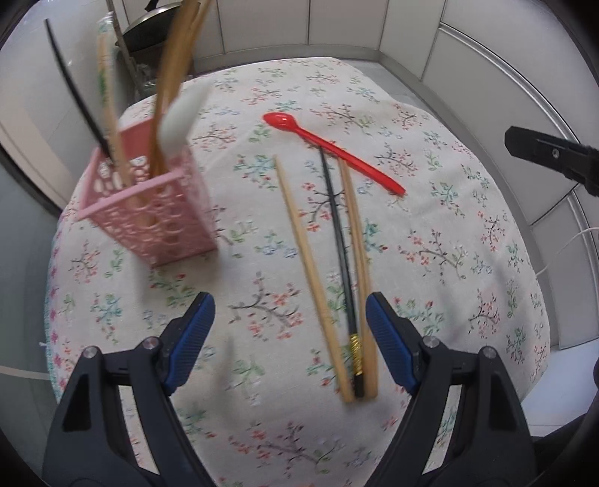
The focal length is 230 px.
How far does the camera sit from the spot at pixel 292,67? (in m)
0.324 m.
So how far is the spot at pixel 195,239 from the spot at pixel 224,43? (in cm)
107.0 cm.
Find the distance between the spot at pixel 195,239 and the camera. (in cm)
16.6 cm.
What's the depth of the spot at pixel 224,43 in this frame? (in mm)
743 mm.
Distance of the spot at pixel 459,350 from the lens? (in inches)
5.8 in.
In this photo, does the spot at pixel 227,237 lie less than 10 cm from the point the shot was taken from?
Nope.
